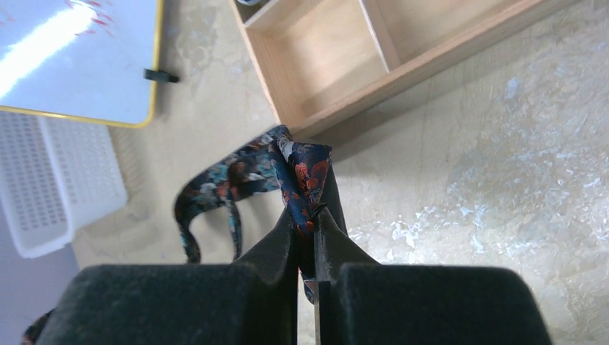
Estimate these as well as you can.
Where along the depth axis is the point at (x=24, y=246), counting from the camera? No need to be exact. 552 mm
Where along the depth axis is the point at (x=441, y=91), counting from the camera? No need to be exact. 257 mm
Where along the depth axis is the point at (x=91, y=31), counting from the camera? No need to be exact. 373 mm
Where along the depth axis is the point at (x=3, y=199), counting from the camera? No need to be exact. 556 mm
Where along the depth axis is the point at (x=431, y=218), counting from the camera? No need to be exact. 277 mm
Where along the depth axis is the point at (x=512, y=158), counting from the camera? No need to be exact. 238 mm
